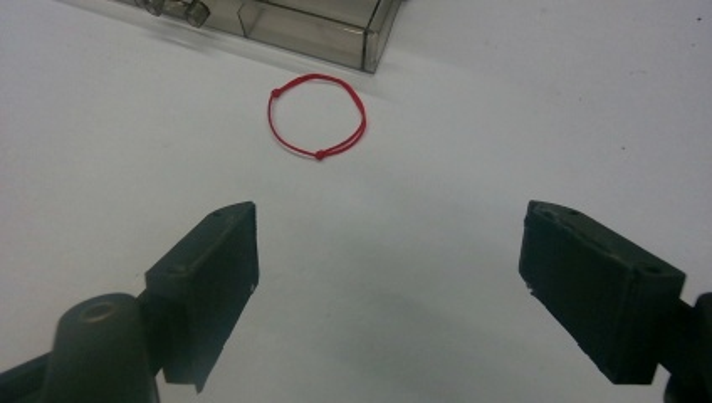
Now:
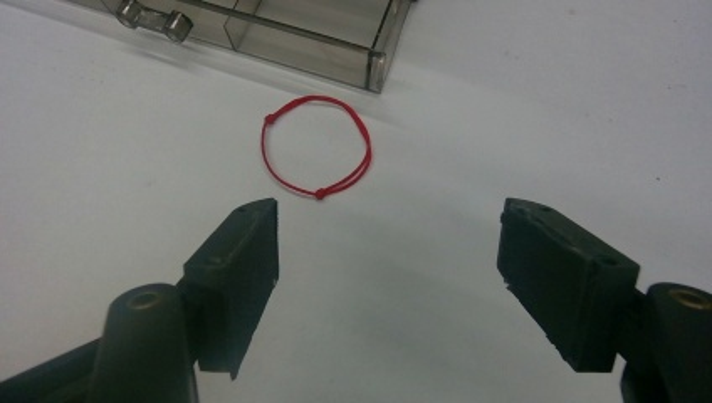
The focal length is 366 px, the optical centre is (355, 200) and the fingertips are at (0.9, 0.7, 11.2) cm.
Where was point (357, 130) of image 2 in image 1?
[354, 104]
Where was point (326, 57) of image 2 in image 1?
[327, 43]
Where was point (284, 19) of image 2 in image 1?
[289, 3]
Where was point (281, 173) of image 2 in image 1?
[285, 137]
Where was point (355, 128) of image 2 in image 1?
[352, 102]
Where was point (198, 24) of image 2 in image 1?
[215, 14]
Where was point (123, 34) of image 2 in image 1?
[148, 23]
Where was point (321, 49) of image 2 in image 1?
[322, 36]
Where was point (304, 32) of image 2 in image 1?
[308, 15]
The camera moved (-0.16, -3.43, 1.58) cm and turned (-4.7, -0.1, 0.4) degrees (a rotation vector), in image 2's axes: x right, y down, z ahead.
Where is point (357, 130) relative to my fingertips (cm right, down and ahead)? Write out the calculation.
In image 1: (354, 104)
Lens distortion: small
Corrected for the turn = (354, 104) rotated by (4.7, 0.1, -0.4) degrees = (354, 71)
Parallax in y = 71 - 130 = -59 px
Pixels from centre = 71 - 200 = -129 px
Depth = (focal length × move down - pixels from centre × move ahead) / parallax = (366 × (-3.43) - (-129) × 1.58) / (-59) = (-1255.38 - (-203.82)) / (-59) = -1051.56 / (-59) = 17.8 cm
Right of the camera = (x - centre x) × depth / focal length = (357 - 355) × 17.8 / 366 = 0.1 cm
Down from the camera = (y - centre y) × depth / focal length = (130 - 200) × 17.8 / 366 = -3.4 cm
From the fingertips = (right, down, depth) - fingertips = (0.1, -3.4, 17.8) - (0.9, 0.7, 11.2) = (-0.8, -4.1, 6.6) cm
Between the fingers? no
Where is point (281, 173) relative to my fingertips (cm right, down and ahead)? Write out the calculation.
In image 1: (285, 137)
Lens distortion: small
Corrected for the turn = (285, 137) rotated by (4.7, 0.1, -0.4) degrees = (284, 106)
Parallax in y = 106 - 173 = -67 px
Pixels from centre = 106 - 200 = -94 px
Depth = (focal length × move down - pixels from centre × move ahead) / parallax = (366 × (-3.43) - (-94) × 1.58) / (-67) = (-1255.38 - (-148.52)) / (-67) = -1106.86 / (-67) = 16.5 cm
Right of the camera = (x - centre x) × depth / focal length = (281 - 355) × 16.5 / 366 = -3.3 cm
Down from the camera = (y - centre y) × depth / focal length = (173 - 200) × 16.5 / 366 = -1.2 cm
From the fingertips = (right, down, depth) - fingertips = (-3.3, -1.2, 16.5) - (0.9, 0.7, 11.2) = (-4.2, -1.9, 5.3) cm
Between the fingers? no
